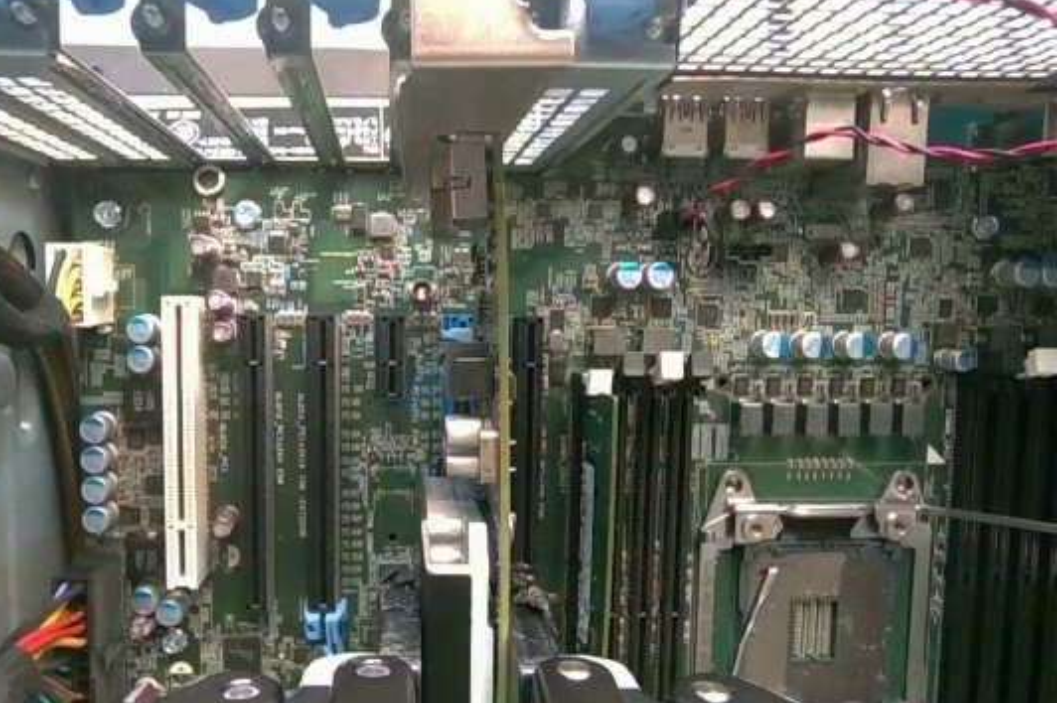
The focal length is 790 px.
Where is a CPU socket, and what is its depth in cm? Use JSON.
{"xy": [809, 606], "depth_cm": 24.9}
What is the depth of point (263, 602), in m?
0.242
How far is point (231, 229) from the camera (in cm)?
23.6
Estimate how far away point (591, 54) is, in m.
0.129
